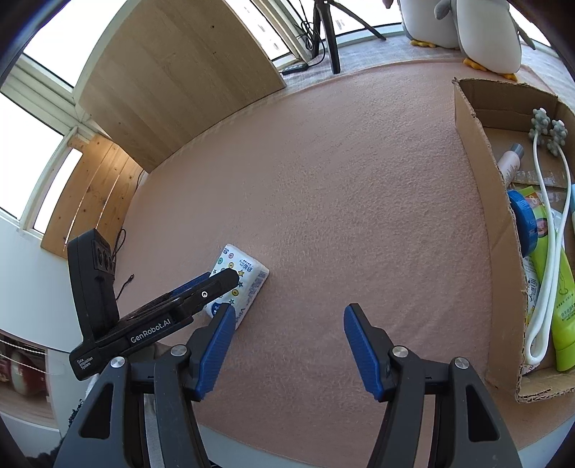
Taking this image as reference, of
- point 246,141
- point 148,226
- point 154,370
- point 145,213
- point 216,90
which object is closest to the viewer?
point 154,370

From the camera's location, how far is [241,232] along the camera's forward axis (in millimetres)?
272

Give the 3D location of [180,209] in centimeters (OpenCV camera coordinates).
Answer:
(-20.6, -7.7, 38.3)

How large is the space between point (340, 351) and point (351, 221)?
0.117 metres

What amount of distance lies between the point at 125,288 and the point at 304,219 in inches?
18.51

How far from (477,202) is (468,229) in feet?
0.101

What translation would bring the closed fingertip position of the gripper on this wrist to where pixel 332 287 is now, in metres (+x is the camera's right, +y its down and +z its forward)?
(0.038, -0.004, 0.060)

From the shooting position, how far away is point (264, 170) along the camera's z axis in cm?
29.3

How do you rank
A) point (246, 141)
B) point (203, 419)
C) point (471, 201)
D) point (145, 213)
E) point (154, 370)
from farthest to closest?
point (145, 213) → point (246, 141) → point (203, 419) → point (471, 201) → point (154, 370)

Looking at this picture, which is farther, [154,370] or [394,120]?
[394,120]

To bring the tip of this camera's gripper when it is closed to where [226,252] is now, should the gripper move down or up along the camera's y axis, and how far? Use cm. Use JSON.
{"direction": "up", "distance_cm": 3.4}

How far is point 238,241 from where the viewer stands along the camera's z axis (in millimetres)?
268

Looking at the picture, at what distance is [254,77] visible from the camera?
0.353 m

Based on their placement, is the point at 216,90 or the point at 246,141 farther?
the point at 216,90

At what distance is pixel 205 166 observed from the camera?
1.290 feet

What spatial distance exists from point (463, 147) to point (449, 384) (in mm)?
225

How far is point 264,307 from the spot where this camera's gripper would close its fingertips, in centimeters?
9.4

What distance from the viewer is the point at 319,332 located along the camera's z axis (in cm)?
18.1

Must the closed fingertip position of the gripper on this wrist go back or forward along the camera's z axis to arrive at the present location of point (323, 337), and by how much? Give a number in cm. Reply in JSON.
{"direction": "forward", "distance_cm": 4.8}

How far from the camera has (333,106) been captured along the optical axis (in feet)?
0.896

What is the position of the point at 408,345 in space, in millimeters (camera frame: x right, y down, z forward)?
(91, 73, 140)

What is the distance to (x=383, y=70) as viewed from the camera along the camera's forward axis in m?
0.252

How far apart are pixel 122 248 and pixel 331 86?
67.8 centimetres

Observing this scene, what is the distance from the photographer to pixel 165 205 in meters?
0.434

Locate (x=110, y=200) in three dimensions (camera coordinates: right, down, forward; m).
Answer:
(-0.614, -0.169, 0.569)

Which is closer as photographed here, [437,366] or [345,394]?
[437,366]

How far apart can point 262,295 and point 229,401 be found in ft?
0.424
